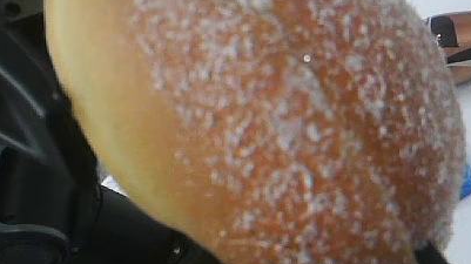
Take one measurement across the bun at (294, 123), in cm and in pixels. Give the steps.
Actual size ~ 5.7 cm
Opposite edges: (157, 220), (427, 29)
Size in pixels = sqrt((427 - 157)**2 + (220 - 29)**2) = 331 px
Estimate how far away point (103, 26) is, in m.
0.087
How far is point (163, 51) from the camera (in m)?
0.084
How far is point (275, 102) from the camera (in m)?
0.083
